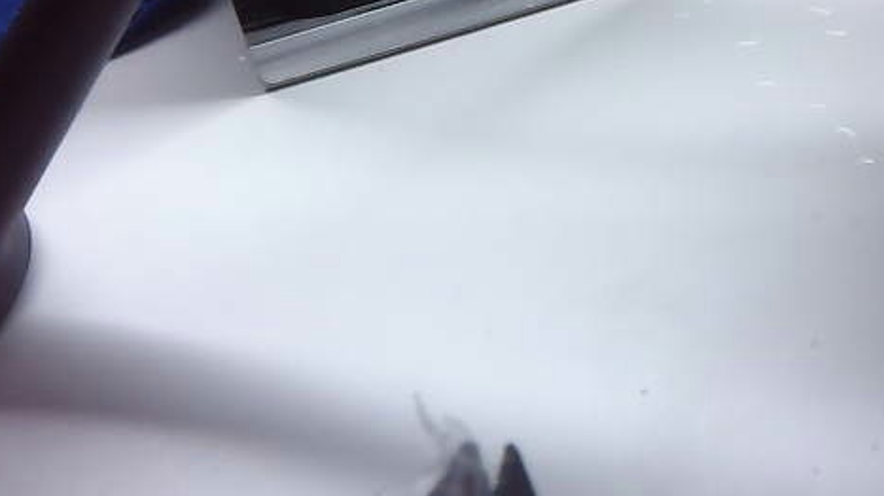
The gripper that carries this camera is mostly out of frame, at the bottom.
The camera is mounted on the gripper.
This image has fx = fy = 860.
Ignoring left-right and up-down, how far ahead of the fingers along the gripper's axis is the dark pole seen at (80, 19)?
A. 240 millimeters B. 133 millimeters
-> B.
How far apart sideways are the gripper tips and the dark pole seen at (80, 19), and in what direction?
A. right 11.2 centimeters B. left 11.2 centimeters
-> B.
